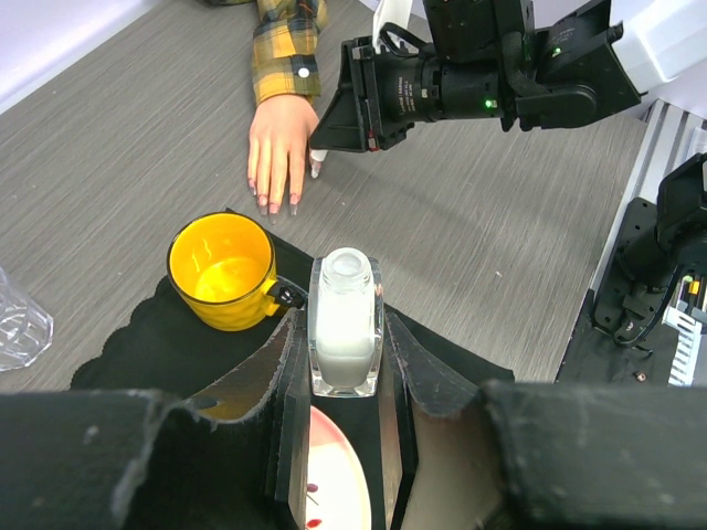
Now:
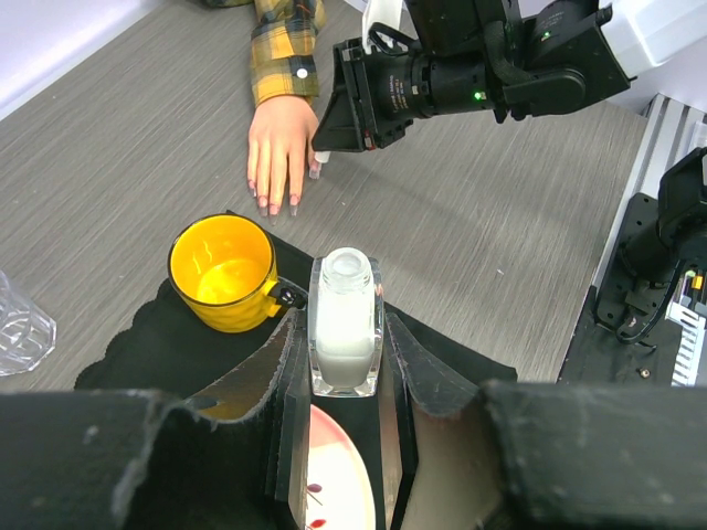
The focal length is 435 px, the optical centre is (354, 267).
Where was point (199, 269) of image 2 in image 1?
[198, 267]
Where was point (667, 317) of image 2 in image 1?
[664, 321]
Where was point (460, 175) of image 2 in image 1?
[460, 176]
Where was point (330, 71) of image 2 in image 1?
[334, 69]
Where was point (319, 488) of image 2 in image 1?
[316, 488]
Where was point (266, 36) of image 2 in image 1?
[268, 35]
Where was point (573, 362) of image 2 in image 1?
[570, 365]
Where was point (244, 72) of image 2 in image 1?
[246, 70]
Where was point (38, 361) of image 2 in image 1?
[34, 357]
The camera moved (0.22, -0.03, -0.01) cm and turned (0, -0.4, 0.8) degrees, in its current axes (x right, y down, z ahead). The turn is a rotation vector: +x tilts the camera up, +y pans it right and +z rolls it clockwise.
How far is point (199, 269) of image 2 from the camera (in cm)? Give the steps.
Match in image 1: (198, 267)
Lens distortion: small
With the camera's turn undone = (198, 267) rotated by (0, 0.4, -0.8) degrees = (201, 269)
Shift in x = 201 − 199 = 2 px, too small to triangulate
Estimated depth ≈ 41.9 cm
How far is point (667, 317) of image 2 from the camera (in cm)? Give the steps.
Match in image 1: (664, 321)
Lens distortion: small
With the camera's turn undone = (664, 321) rotated by (0, 0.4, -0.8) degrees = (669, 317)
Shift in x = 669 − 667 = 2 px, too small to triangulate
Estimated depth ≈ 47.4 cm
